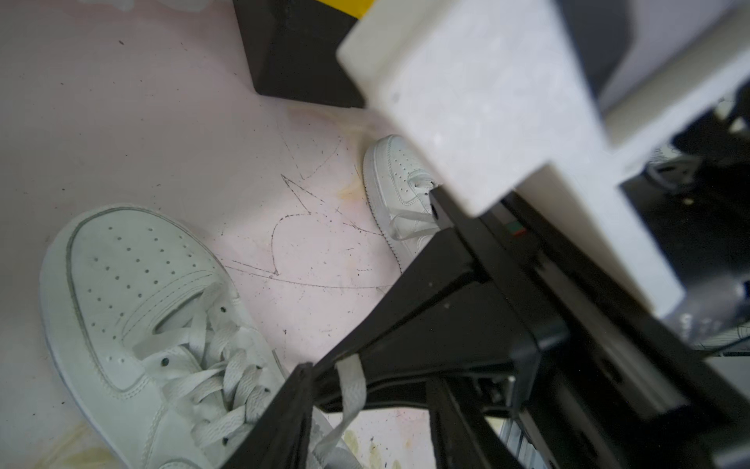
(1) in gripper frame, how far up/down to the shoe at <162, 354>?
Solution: 3.2cm down
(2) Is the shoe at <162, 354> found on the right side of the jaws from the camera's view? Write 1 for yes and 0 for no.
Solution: 0
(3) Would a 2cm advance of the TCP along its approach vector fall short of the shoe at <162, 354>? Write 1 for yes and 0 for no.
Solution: 1
